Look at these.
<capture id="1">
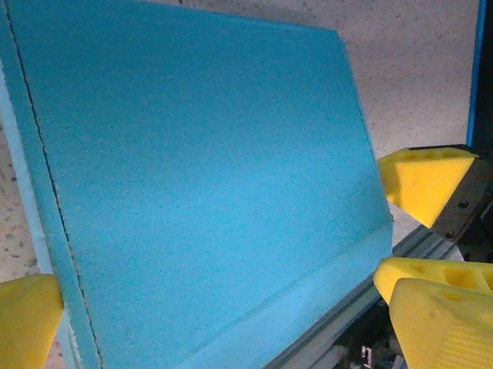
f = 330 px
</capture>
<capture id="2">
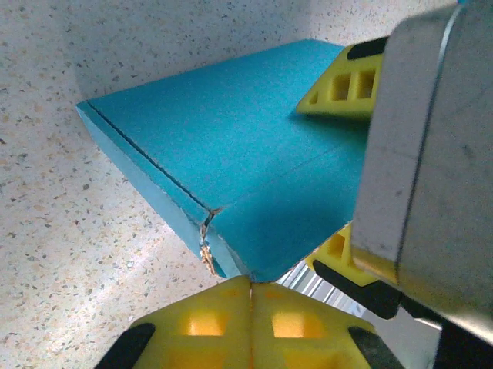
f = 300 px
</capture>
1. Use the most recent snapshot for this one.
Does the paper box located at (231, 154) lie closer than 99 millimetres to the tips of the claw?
Yes
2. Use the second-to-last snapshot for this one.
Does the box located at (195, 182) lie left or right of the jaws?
Left
